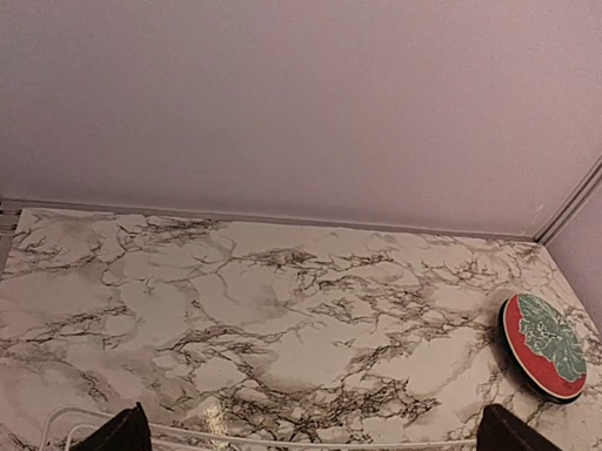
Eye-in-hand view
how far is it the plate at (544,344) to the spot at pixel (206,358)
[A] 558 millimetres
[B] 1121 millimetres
A
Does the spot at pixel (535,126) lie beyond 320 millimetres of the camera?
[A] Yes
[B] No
A
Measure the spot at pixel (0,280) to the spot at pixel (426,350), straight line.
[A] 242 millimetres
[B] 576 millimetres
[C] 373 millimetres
B
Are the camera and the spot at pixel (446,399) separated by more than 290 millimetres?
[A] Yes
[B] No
A
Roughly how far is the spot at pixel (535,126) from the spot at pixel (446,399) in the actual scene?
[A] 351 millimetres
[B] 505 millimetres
B
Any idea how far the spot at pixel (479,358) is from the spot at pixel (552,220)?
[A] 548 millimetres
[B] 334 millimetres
A
